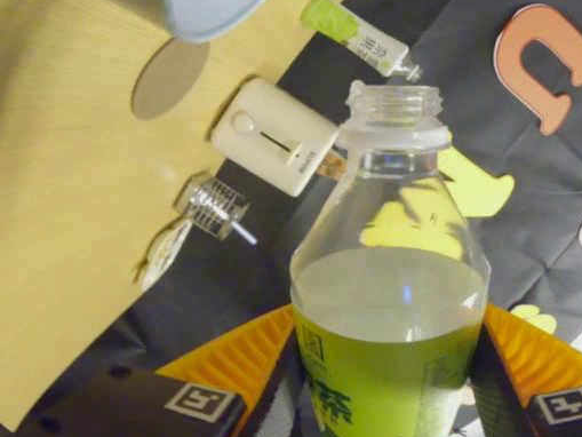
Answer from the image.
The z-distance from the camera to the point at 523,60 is 64.1 centimetres.
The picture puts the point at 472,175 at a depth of 79.1 centimetres.
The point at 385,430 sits 11.4 centimetres from the camera.
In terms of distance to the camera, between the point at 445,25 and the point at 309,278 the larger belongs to the point at 445,25.
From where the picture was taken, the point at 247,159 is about 53.6 centimetres away.
